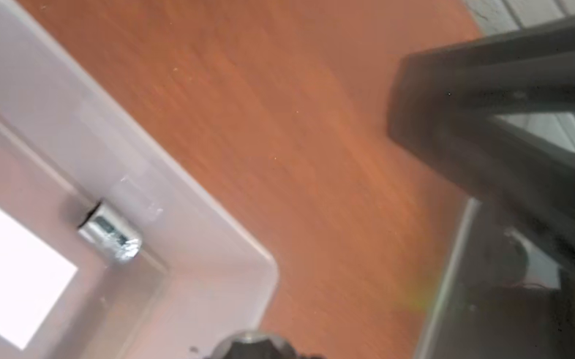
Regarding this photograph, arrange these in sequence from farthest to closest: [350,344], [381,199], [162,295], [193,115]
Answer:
[381,199], [350,344], [193,115], [162,295]

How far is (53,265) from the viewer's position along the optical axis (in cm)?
21.8

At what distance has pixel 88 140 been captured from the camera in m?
0.188

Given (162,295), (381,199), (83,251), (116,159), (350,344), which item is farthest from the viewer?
(381,199)

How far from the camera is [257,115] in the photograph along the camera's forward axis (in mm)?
305

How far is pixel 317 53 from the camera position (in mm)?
349

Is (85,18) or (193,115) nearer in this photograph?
(85,18)

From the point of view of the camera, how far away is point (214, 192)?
278 mm

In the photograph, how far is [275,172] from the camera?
0.309 metres

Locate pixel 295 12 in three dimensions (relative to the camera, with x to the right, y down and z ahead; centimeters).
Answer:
(0.6, -11.3, 34.1)

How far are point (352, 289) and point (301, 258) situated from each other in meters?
0.047

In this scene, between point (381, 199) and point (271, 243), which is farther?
point (381, 199)

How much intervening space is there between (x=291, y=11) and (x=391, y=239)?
170 mm

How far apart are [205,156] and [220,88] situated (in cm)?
4.1

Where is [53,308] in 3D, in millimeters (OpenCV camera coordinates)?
(-101, 50, 216)

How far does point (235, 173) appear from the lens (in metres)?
0.288

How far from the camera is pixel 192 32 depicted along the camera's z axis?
0.920 ft

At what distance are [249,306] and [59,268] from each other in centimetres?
8.8

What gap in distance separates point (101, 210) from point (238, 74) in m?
0.118

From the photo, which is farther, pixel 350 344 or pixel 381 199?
pixel 381 199

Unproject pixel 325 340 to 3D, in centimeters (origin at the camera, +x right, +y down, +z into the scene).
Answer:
(2.1, 8.8, 31.8)

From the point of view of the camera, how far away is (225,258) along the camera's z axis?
0.215 meters

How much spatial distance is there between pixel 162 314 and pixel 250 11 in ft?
0.593
